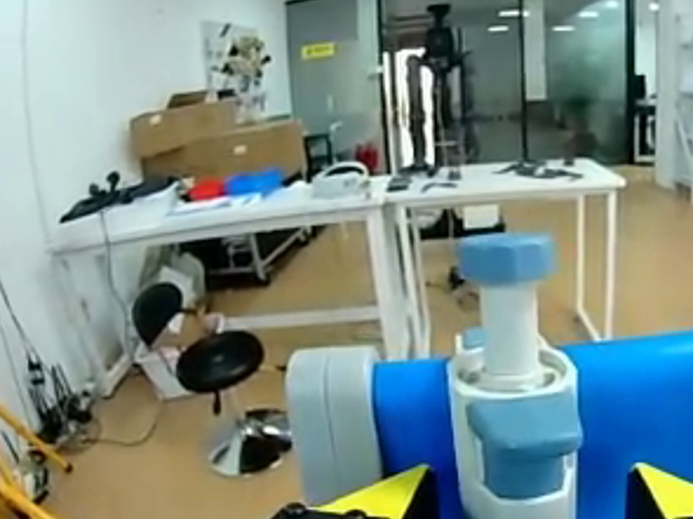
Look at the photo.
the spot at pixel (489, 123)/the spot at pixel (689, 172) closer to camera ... spot at pixel (689, 172)
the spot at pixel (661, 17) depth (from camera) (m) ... 3.62
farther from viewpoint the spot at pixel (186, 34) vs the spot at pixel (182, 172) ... spot at pixel (186, 34)
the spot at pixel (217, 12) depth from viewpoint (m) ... 3.95
